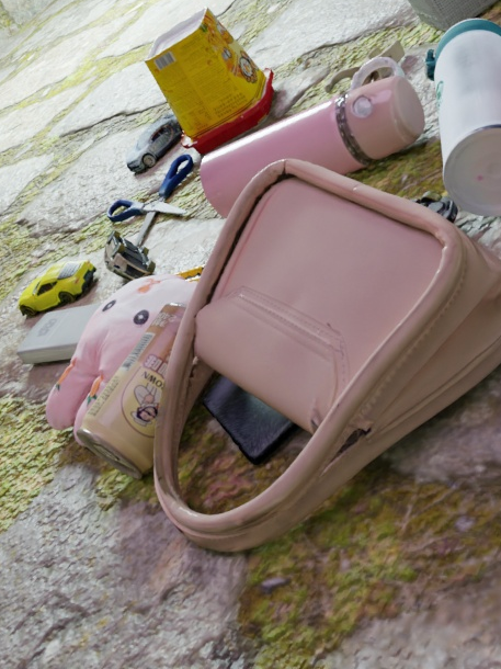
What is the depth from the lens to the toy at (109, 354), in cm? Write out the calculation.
Edge pixels: (199, 267), (54, 428)
Actual size across the view ~ 17.2 cm
Size in pixels = sqrt((199 - 54)**2 + (428 - 267)**2) = 217 px
Focal length ~ 1010 px
Depth = focal length * actual size / size in pixels = 1010 * 17.2 / 217 = 80.1 cm
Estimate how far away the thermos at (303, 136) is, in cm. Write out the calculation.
Edge pixels: (212, 205), (415, 89)
Actual size across the view ~ 20.4 cm
Size in pixels = sqrt((415 - 212)**2 + (205 - 89)**2) = 234 px
Depth = focal length * actual size / size in pixels = 1010 * 20.4 / 234 = 88.1 cm
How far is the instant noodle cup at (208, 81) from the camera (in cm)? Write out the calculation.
Edge pixels: (179, 22), (244, 132)
Actual size across the view ~ 14.4 cm
Size in pixels = sqrt((244 - 179)**2 + (132 - 22)**2) = 128 px
Depth = focal length * actual size / size in pixels = 1010 * 14.4 / 128 = 113.6 cm
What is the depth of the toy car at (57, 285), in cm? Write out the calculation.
Edge pixels: (18, 300), (96, 270)
Actual size across the view ~ 8.6 cm
Size in pixels = sqrt((96 - 18)**2 + (300 - 270)**2) = 84 px
Depth = focal length * actual size / size in pixels = 1010 * 8.6 / 84 = 103.4 cm
